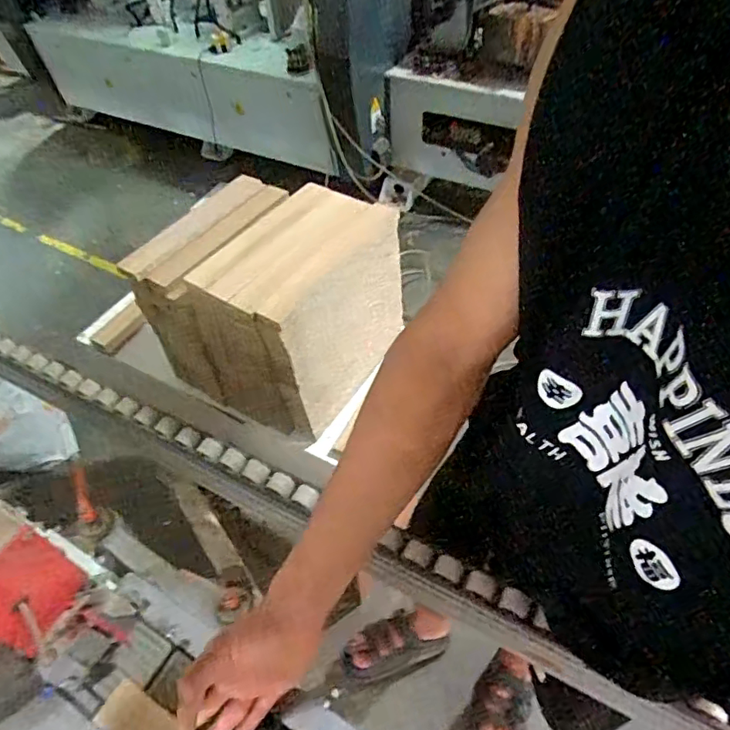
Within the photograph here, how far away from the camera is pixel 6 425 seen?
5.636 feet

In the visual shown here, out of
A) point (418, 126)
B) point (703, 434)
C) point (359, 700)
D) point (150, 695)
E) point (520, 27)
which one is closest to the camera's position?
point (703, 434)

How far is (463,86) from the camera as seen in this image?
7.108 feet

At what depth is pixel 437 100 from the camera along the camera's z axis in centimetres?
223.2

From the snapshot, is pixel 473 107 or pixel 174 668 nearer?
pixel 174 668

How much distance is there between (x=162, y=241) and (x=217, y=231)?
0.309 ft

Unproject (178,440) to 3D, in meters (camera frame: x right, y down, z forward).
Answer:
(-0.275, 0.111, 0.814)

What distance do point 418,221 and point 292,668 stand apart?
7.405 ft

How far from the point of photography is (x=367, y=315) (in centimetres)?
96.9

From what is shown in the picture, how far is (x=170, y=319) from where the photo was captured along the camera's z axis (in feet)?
2.91

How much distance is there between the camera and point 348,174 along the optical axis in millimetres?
2438

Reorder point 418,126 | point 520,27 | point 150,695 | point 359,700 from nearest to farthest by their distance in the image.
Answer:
point 150,695 → point 359,700 → point 520,27 → point 418,126

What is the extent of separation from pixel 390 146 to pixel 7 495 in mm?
2017

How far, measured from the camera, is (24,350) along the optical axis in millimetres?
955

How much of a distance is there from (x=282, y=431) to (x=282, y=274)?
0.31 meters

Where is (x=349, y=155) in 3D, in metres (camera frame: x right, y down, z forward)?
(-0.065, -0.909, 2.394)

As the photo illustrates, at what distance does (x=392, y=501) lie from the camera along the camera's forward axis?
51.3cm

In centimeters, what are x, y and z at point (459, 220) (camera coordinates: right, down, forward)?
(43.3, -66.3, 252.9)

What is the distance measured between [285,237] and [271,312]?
0.548 feet

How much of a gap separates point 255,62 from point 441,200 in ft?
3.25

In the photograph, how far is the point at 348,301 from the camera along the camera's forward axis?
89.8 cm

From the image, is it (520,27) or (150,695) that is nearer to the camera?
(150,695)

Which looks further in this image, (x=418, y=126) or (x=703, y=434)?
(x=418, y=126)
